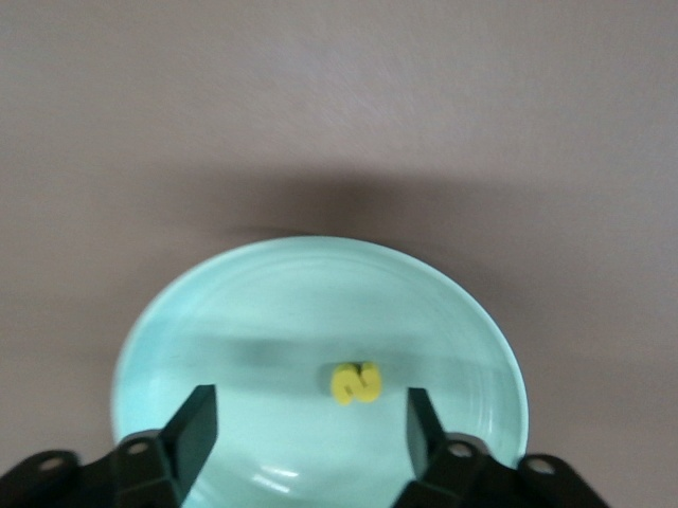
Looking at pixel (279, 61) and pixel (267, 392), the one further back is pixel (267, 392).
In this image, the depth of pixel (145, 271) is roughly 20.6 centimetres.
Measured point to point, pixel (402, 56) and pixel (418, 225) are 7.5 centimetres apart.
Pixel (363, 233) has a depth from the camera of 19.6 centimetres.
